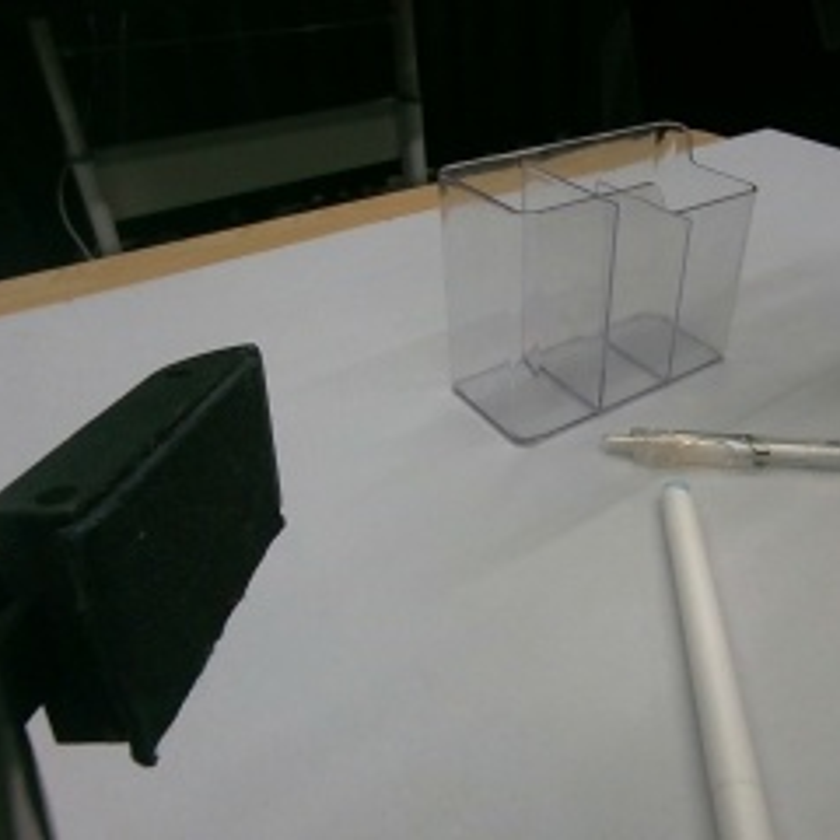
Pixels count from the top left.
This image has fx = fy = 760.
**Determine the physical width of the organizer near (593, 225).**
approx. 5.1 in

